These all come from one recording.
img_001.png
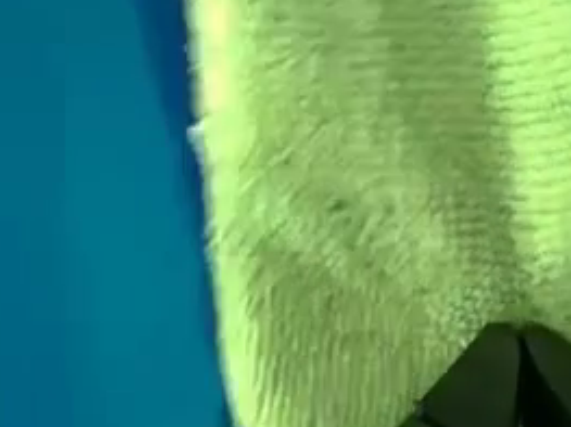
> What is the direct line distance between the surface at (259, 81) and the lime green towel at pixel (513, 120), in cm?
approx. 3.9cm
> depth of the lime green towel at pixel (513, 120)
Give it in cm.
approx. 10.4cm
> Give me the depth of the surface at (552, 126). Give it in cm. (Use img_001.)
approx. 10.1cm
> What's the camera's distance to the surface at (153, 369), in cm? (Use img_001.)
approx. 14.5cm
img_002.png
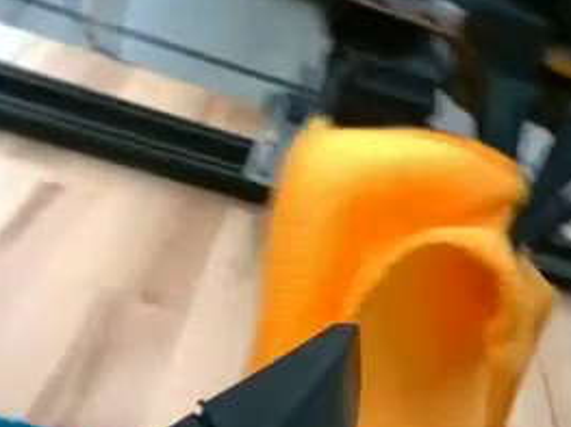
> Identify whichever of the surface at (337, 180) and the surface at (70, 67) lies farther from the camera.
the surface at (70, 67)
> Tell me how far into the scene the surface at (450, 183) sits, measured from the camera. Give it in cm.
approx. 19.4cm
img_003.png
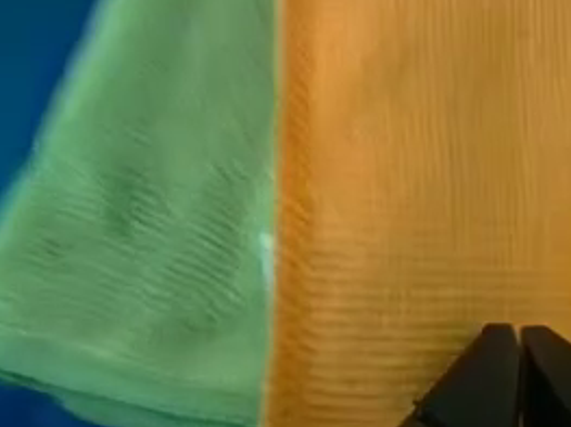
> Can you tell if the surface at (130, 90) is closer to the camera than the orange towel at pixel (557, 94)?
nope
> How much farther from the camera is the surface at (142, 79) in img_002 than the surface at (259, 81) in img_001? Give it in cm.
62.9cm
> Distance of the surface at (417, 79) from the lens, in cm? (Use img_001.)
approx. 10.7cm
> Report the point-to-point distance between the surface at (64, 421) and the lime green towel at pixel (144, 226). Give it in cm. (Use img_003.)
approx. 4.2cm
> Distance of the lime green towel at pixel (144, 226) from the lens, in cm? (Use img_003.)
approx. 14.9cm
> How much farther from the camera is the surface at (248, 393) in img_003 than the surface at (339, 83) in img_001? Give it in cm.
2.0cm
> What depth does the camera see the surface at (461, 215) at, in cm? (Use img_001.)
approx. 10.7cm
